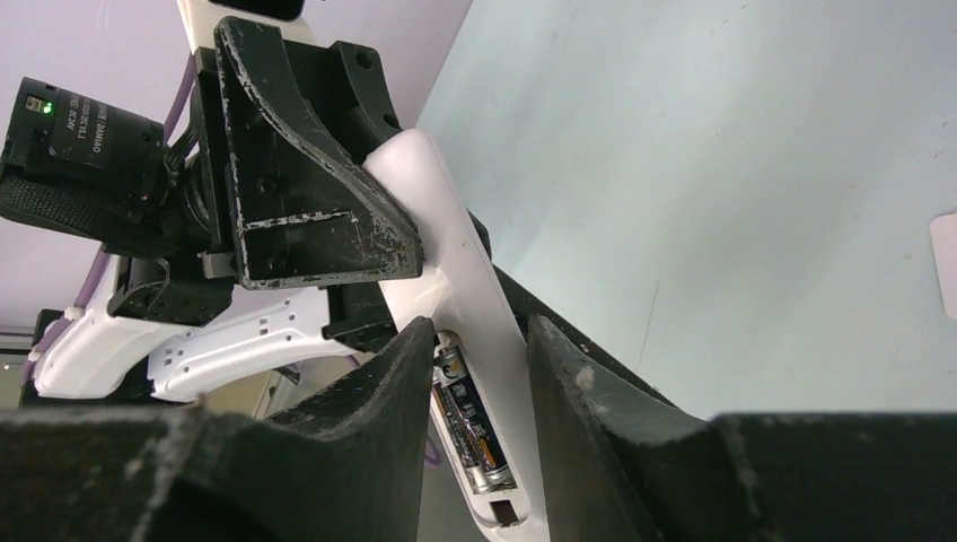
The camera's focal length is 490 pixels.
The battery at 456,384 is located 0.02 meters from the end effector's fingertips.
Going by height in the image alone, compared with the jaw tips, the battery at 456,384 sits lower.
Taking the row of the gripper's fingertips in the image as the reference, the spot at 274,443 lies below it.
